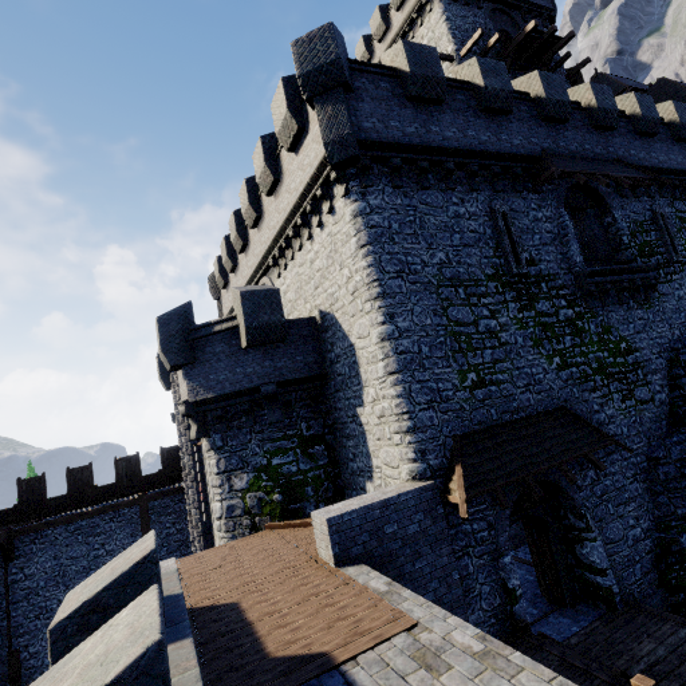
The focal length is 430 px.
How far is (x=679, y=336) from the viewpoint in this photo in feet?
54.3

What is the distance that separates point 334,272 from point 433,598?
9074 millimetres

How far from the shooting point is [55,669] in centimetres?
390

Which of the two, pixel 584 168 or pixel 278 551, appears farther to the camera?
pixel 584 168

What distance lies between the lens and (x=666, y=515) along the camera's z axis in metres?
13.7

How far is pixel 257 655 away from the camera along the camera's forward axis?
667 centimetres

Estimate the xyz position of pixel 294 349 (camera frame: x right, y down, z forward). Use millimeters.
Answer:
(-1676, 157, 14849)

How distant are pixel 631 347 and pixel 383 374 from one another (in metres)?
9.96

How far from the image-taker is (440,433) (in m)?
11.3

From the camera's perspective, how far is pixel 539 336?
44.2 feet

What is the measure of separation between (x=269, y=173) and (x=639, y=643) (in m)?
17.6

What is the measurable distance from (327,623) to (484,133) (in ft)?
46.8

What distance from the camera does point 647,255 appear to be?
665 inches

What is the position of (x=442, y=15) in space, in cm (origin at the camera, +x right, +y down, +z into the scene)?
(592, -1946, 2407)

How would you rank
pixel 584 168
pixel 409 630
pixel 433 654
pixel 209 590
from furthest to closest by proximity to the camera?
pixel 584 168 → pixel 209 590 → pixel 409 630 → pixel 433 654

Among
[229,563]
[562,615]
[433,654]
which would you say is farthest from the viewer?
[562,615]

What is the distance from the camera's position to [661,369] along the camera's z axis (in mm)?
15625

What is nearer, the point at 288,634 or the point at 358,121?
the point at 288,634

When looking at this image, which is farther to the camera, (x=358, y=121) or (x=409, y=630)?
(x=358, y=121)

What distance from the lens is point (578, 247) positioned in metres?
14.9

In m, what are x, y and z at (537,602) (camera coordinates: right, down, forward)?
(5.93, 7.81, 13.42)

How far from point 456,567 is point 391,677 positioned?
5.61 m

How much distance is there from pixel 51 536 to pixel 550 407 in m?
21.3
